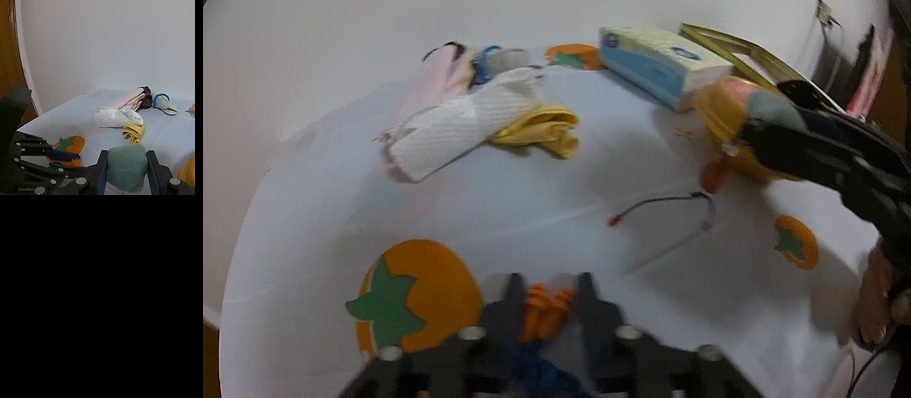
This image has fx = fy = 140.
Q1. What's the camera depth reading for pixel (191,27)? Answer in cm.
A1. 25.1 cm.

Q2. What's the distance from my viewpoint to pixel (33,110)? Answer in cm.
A2. It's roughly 151.5 cm from the lens.

Q3. Of the two, pixel (190,92) and pixel (109,98), which one is farther back?
A3. That's pixel (109,98).

Q4. Distance of pixel (33,110) relative to pixel (190,92)? Answer in cm.
A4. roughly 156.8 cm

Q5. Which of pixel (183,40) and pixel (121,44) is at the greater distance from the camera?
A5. I'd go with pixel (121,44).

Q6. Depth reading at pixel (122,91)? Answer in cm.
A6. It's 50.0 cm away.

